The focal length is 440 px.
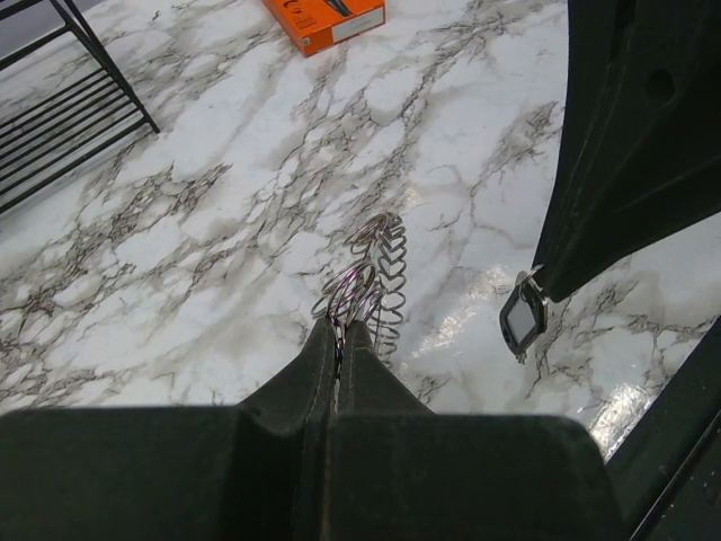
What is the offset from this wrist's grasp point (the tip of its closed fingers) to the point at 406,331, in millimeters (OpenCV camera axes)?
(38, 22, 175)

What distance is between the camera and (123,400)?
1.043ft

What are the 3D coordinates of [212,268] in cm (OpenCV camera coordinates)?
(-12.3, -0.6, 35.9)

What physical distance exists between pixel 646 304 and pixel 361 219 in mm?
225

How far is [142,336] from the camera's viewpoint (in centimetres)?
33.8

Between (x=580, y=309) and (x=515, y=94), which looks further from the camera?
(x=515, y=94)

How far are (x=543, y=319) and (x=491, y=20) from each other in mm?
415

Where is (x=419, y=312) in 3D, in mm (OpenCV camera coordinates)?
(42, 27, 330)

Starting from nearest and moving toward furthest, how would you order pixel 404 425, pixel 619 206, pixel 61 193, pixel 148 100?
pixel 404 425 → pixel 619 206 → pixel 61 193 → pixel 148 100

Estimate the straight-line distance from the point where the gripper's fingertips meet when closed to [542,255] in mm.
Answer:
78

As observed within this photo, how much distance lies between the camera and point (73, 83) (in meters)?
0.47

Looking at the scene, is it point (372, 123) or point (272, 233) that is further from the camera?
point (372, 123)

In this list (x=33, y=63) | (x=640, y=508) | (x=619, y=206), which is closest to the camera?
(x=619, y=206)

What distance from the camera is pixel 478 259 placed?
345 mm

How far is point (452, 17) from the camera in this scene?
470mm

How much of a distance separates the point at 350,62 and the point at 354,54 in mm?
12

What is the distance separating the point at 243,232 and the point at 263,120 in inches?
4.99

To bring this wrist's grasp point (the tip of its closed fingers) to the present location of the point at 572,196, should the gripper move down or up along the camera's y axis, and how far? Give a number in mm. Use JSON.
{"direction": "up", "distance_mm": 45}

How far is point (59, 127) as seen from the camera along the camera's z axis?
44.1cm

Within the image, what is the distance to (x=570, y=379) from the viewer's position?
0.987ft

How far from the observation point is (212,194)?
1.286ft

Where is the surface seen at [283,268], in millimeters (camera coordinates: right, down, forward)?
(-64, -6, 355)

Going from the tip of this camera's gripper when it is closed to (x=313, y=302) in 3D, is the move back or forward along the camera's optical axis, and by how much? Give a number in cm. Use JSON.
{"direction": "forward", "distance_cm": 19.1}

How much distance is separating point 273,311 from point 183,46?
1.118 ft

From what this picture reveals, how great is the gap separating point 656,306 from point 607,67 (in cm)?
25.4

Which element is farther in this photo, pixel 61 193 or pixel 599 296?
pixel 61 193

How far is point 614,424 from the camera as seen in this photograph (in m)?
0.29
